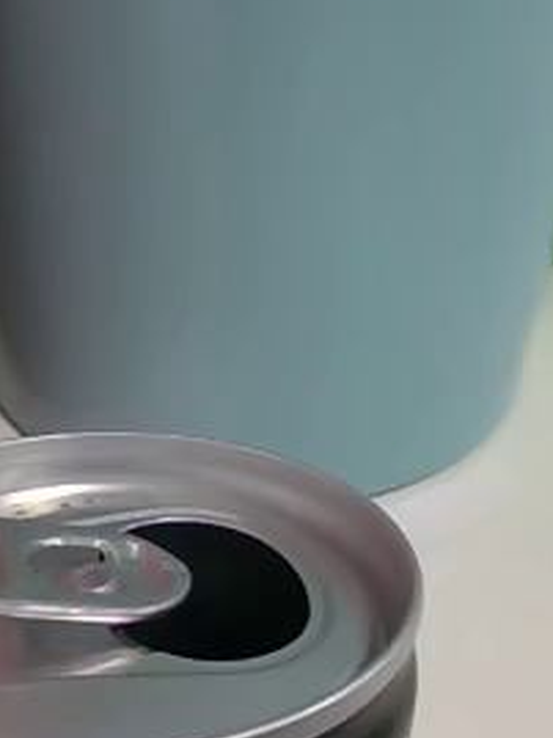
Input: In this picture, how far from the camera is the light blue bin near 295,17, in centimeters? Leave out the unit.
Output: 19.2
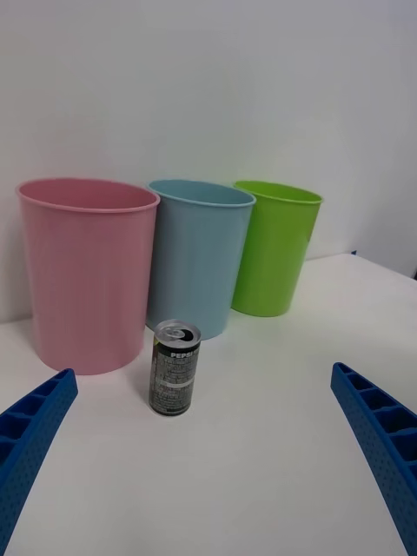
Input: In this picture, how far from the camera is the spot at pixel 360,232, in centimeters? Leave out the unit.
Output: 102.4
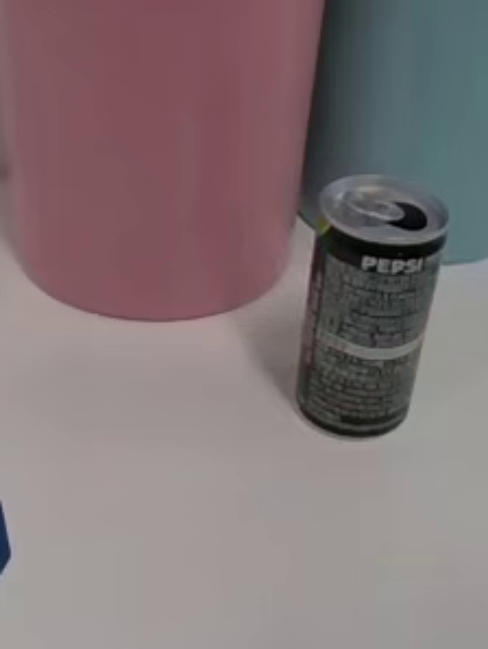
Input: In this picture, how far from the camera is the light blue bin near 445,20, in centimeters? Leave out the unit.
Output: 40.8
